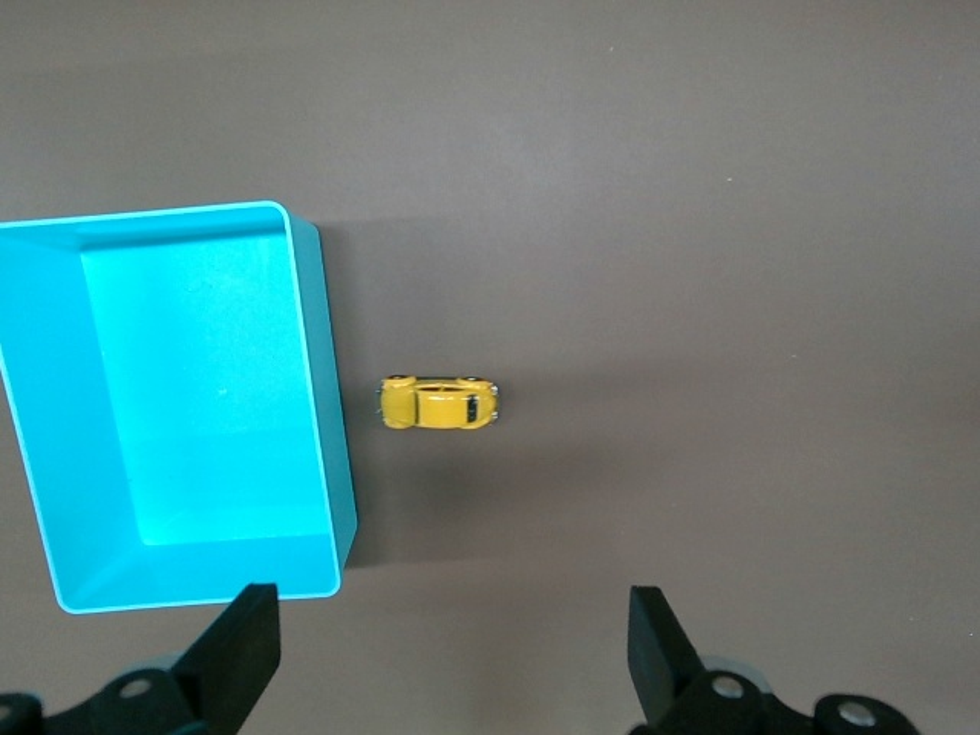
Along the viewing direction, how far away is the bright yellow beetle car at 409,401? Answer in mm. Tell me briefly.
In camera coordinates, the bright yellow beetle car at 409,401 has a depth of 530 millimeters.
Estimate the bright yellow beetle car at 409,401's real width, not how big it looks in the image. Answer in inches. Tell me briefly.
The width across the bright yellow beetle car at 409,401 works out to 1.8 inches.
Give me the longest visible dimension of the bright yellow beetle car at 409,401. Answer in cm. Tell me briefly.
At its longest, the bright yellow beetle car at 409,401 measures roughly 10.7 centimeters.
